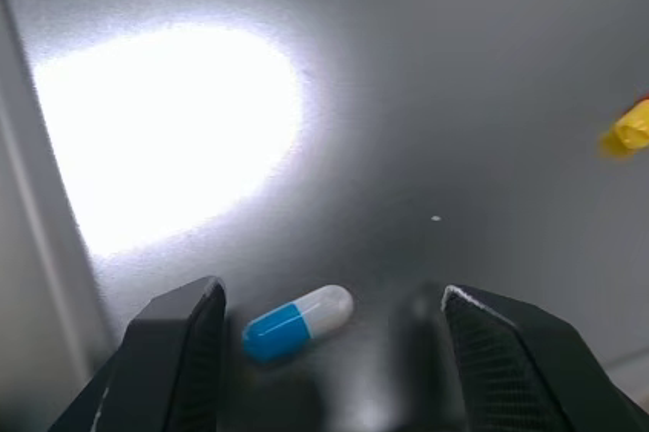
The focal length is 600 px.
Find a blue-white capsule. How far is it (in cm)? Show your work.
Location: (275, 336)
Opposite edges: (245, 350), (352, 297)
Size in the image = √((352 − 245)² + (350 − 297)²) = 119 px
Physical size ≈ 2.3 cm
Depth = focal length × physical size / size in the image = 600 × 2.3 / 119 = 11.6 cm
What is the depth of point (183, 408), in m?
0.074
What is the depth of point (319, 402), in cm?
11.0
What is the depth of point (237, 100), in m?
0.122
